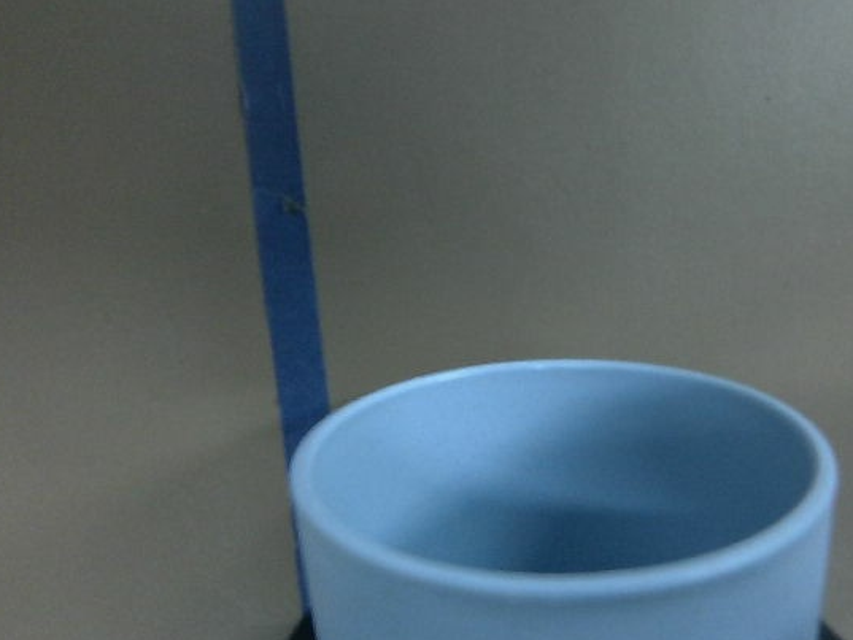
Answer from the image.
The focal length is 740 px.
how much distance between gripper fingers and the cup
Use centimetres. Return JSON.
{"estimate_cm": 1.3}

